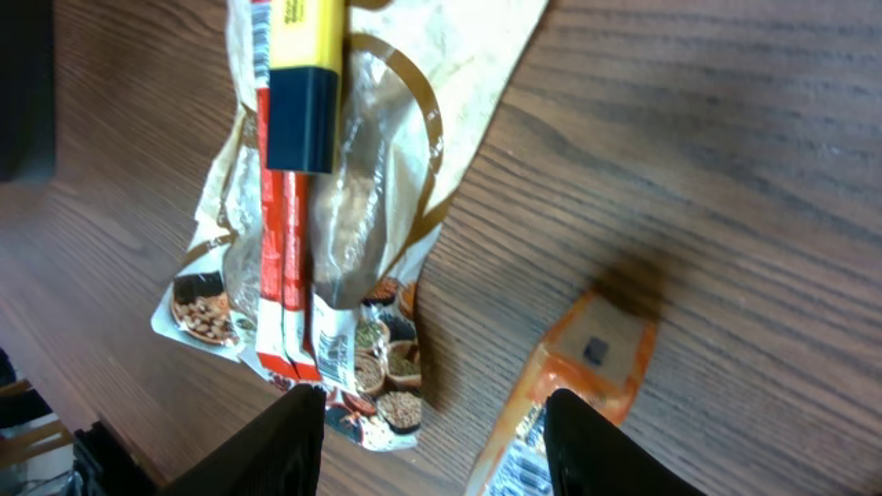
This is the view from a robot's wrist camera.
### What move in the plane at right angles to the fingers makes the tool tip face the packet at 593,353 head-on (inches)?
1.5 right and 0.0 up

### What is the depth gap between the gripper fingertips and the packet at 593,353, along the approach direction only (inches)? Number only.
0.8

